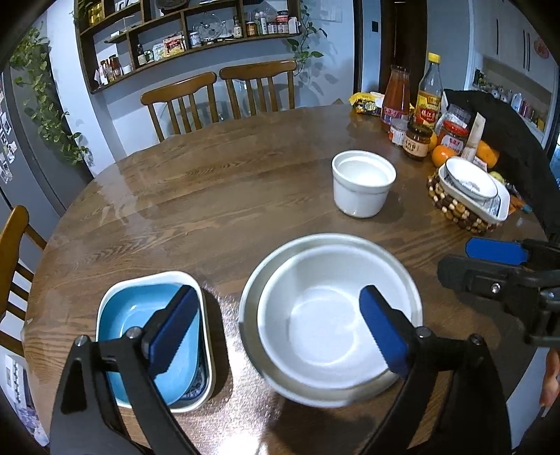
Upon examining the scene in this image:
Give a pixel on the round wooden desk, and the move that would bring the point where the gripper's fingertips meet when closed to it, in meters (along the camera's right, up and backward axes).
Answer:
[217,196], offset (-0.102, 0.086, -0.201)

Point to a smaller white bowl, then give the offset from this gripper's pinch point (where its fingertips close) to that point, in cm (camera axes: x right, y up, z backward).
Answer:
[322, 315], offset (3.8, -4.6, -5.6)

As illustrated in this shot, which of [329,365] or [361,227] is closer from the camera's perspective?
[329,365]

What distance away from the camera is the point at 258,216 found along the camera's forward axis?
11.57 inches

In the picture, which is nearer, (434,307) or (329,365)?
(329,365)

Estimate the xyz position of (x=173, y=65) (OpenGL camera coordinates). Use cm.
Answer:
(-64.2, 97.0, -88.1)

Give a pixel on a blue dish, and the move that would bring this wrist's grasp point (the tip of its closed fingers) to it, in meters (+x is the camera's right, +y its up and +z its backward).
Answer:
(133, 315), offset (-0.166, -0.062, -0.053)

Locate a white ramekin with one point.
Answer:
(364, 182)

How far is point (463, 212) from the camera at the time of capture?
0.238m

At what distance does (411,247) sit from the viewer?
23.9 centimetres

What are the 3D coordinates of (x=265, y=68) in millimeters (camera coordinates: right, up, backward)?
(-89, 891, -948)

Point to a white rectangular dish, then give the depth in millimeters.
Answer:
(205, 350), 158 millimeters

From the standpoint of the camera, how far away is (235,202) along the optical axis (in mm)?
316

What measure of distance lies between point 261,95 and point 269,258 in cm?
120.4

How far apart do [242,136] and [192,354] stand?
471mm

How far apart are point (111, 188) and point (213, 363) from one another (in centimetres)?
49.5

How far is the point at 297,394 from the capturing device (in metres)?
0.104

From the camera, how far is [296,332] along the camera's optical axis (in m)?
0.177

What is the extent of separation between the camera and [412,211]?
0.281 m

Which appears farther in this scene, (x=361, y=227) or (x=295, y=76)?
(x=295, y=76)

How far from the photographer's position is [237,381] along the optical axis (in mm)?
156

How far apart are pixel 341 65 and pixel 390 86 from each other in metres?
1.147

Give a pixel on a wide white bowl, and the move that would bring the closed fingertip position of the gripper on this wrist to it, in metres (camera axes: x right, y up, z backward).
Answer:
(252,280), offset (-0.023, -0.006, -0.035)
